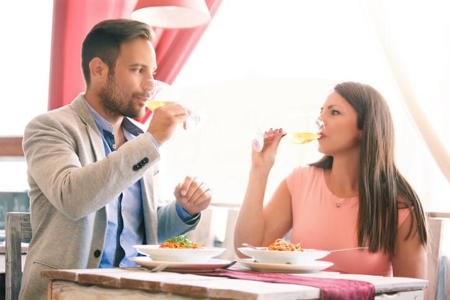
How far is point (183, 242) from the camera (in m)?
1.87
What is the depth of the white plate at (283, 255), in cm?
186.4
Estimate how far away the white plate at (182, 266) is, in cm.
181.0
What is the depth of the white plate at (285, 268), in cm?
185.0
